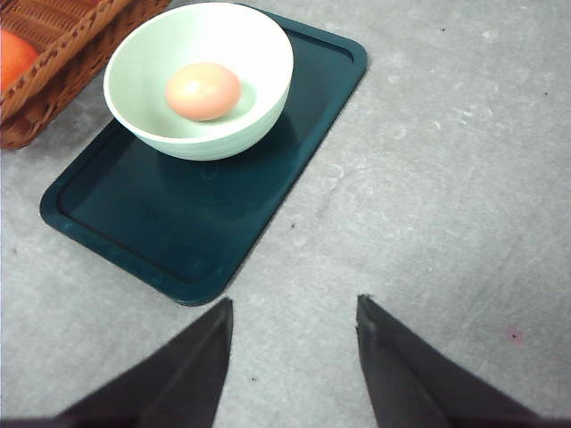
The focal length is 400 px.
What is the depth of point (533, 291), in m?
0.27
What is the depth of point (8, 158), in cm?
33.8
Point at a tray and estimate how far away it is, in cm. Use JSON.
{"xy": [177, 222], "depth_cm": 29.8}
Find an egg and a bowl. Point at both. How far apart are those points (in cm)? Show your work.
Egg: at (202, 91), depth ≈ 30.0 cm
Bowl: at (228, 35), depth ≈ 32.0 cm
Offset in the image plane ≈ 5.3 cm
Depth offset = 32.0 − 30.0 = 2.0 cm
Straight-line distance = √(offset in the image plane² + depth offset²) = √(5.3² + 2.0²) = 5.7 cm
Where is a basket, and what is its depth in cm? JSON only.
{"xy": [76, 35], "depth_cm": 31.5}
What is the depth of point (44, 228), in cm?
30.6
